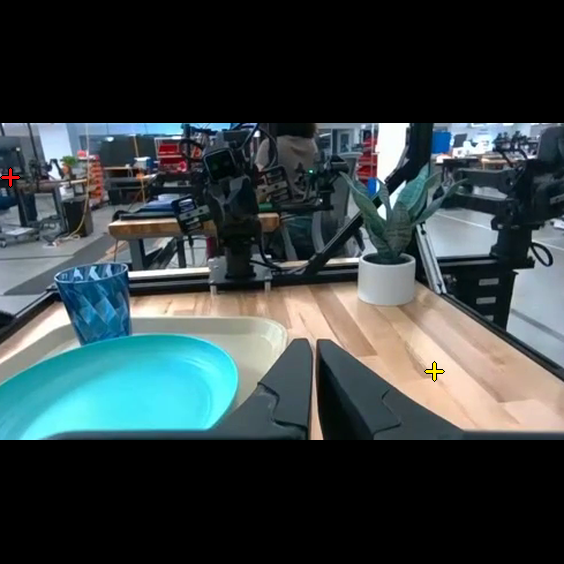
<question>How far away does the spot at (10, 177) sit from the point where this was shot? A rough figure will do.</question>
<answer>16 feet</answer>
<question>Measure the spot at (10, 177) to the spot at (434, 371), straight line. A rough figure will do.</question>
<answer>20 feet</answer>
